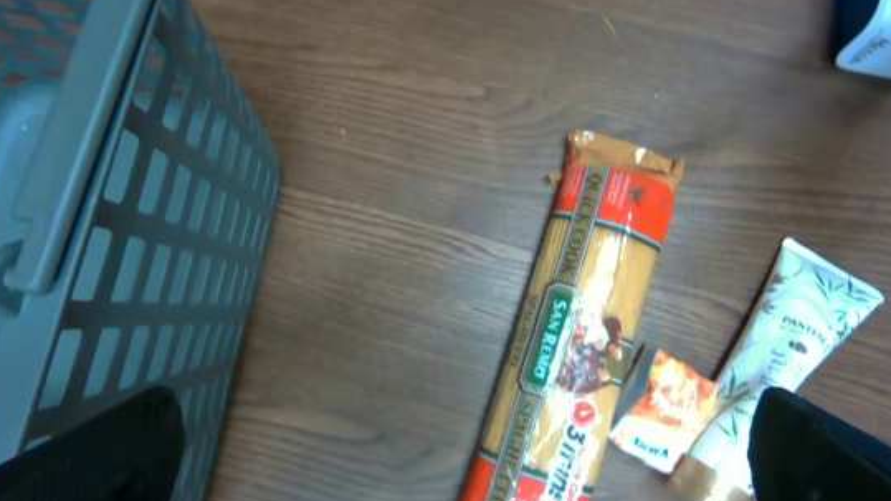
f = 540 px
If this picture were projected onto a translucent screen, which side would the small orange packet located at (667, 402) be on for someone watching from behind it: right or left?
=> left
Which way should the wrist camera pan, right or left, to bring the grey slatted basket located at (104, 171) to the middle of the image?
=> left
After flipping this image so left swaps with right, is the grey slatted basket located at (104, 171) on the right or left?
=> right
